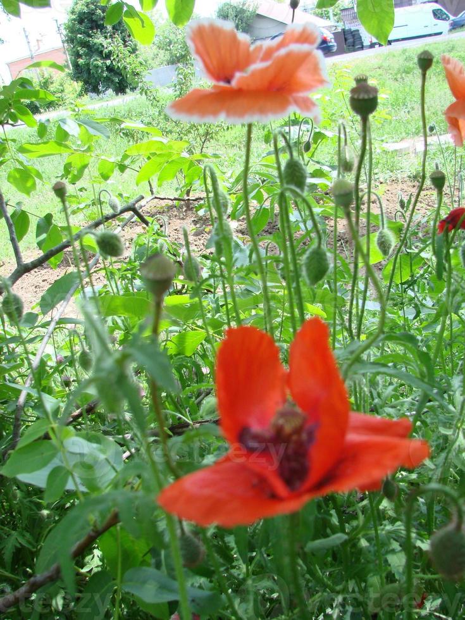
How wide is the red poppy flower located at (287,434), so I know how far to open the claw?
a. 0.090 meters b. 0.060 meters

a. 0.090 meters

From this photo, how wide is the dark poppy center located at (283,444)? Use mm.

26 millimeters

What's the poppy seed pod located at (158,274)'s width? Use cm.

1.2 centimeters

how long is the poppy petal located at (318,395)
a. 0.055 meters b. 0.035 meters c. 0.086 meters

a. 0.055 meters

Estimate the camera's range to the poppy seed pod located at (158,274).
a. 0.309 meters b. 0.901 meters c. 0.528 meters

a. 0.309 meters

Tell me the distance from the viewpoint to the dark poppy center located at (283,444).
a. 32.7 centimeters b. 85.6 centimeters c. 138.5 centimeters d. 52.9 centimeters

a. 32.7 centimeters

